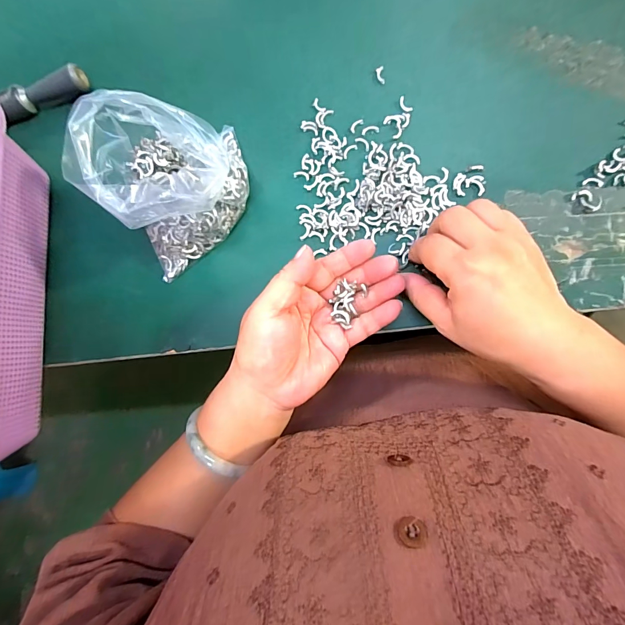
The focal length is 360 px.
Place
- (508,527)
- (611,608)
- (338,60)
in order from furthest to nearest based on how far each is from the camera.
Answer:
(338,60)
(508,527)
(611,608)

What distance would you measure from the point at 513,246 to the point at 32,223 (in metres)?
0.374

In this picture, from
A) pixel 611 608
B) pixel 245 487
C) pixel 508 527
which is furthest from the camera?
pixel 245 487

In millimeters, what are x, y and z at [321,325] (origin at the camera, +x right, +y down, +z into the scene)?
(7, 9, 267)

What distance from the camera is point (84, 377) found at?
41.83 inches

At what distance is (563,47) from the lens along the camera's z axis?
11.46 inches

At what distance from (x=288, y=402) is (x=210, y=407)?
0.056 meters

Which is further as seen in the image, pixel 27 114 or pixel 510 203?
pixel 27 114

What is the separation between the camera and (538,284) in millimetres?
222

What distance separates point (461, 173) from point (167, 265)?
25.8cm

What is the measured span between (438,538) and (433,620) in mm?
30

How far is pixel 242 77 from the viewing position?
0.333 metres

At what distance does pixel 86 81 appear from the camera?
0.336 meters

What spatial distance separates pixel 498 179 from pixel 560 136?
58mm

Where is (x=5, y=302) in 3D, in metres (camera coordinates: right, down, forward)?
(-0.227, -0.007, 0.268)

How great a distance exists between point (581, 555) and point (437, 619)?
6.5cm

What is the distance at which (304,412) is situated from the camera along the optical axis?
0.339m

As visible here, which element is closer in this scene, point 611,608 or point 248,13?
point 611,608

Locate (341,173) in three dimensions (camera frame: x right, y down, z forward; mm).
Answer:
(24, -117, 303)

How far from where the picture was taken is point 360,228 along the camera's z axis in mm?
299

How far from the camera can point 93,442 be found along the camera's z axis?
3.560 ft

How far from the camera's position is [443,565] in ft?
0.524

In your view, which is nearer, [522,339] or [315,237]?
[522,339]
